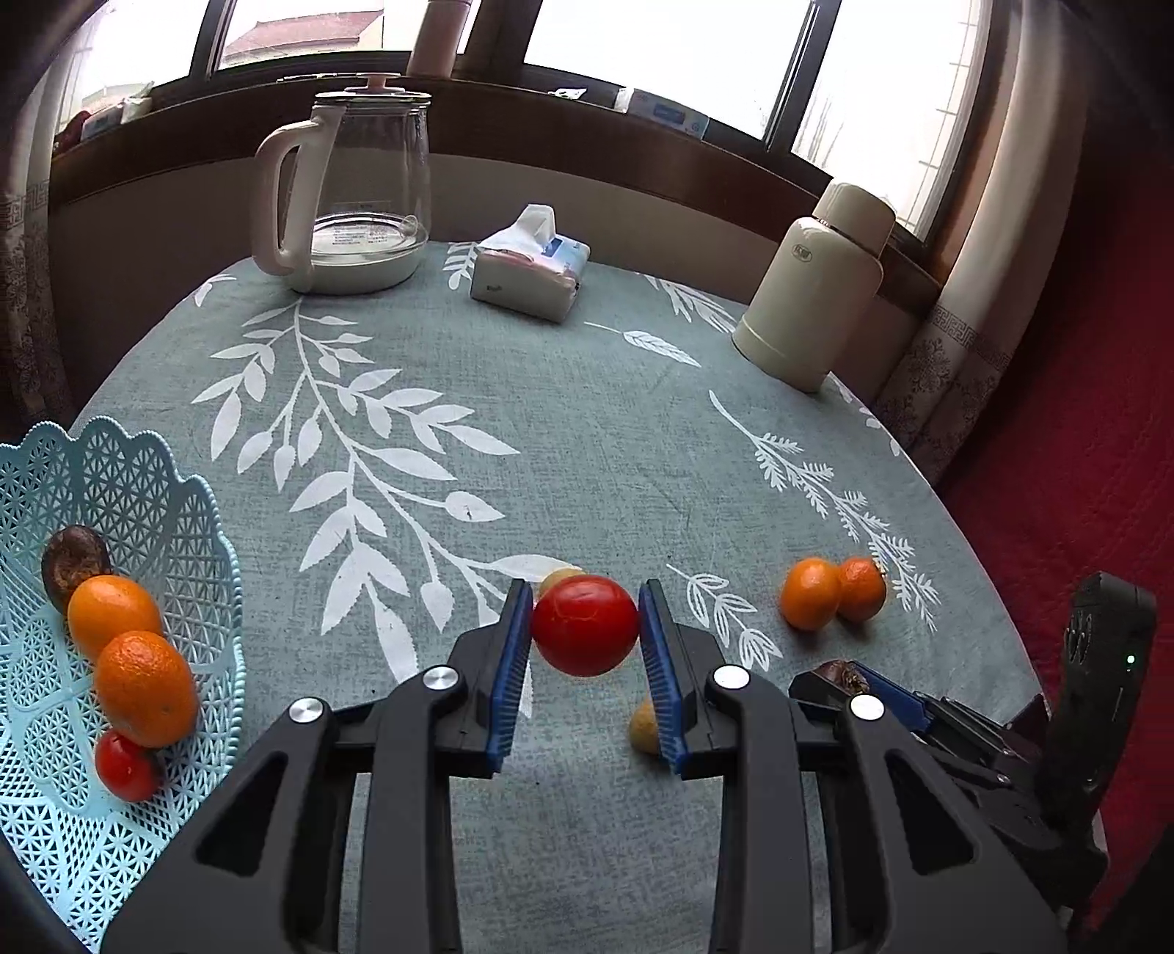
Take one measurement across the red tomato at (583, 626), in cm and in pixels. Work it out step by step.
Actual span: about 2.8 cm
Edge pixels: (571, 676), (596, 574)
Span in pixels = sqrt((596 - 571)^2 + (676 - 574)^2) = 105 px
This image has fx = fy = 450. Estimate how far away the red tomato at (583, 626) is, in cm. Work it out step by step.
Distance from the camera = focal length * actual span / span in pixels = 450 * 2.8 / 105 = 12.0 cm
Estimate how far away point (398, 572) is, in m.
0.183
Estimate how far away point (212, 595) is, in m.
0.116
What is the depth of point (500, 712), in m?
0.074
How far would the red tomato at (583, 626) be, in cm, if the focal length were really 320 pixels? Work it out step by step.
Distance from the camera = focal length * actual span / span in pixels = 320 * 2.8 / 105 = 8.5 cm
